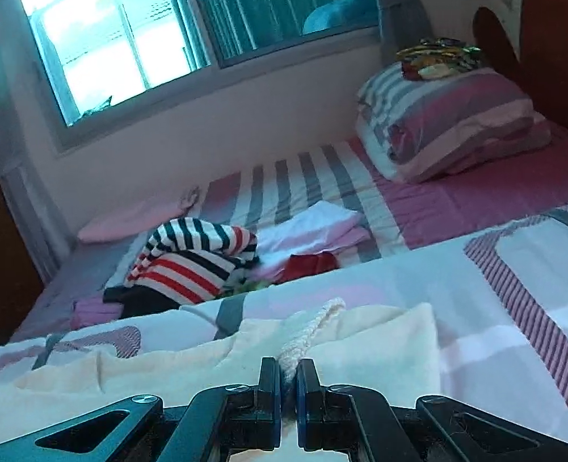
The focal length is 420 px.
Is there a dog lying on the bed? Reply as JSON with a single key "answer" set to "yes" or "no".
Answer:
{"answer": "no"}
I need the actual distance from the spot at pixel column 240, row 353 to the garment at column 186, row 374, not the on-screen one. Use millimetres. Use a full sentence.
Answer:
In the real scene, the spot at pixel column 240, row 353 and the garment at column 186, row 374 are separated by 47 mm, point to point.
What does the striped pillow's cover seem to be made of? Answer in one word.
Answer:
Fabric
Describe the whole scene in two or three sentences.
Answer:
A black gripper reaches in from the bottom of the view, in front of a cream-coloured piece of cloth on a bed. Behind it are crumpled clothes, including a black, white and red striped one, and a stack of striped pillows sits at the upper right. A window is set in the pale wall beyond the bed.
